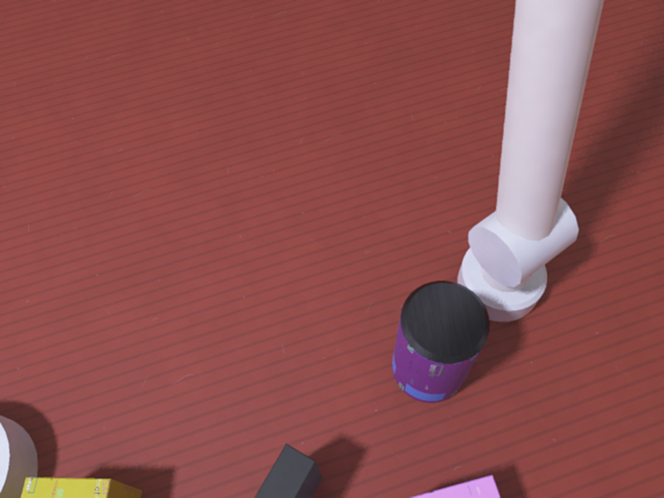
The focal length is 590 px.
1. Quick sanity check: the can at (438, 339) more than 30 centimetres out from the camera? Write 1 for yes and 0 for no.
1
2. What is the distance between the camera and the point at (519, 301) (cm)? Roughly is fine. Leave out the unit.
53
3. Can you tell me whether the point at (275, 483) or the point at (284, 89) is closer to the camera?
point at (275, 483)
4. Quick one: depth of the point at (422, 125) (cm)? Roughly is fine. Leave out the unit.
68
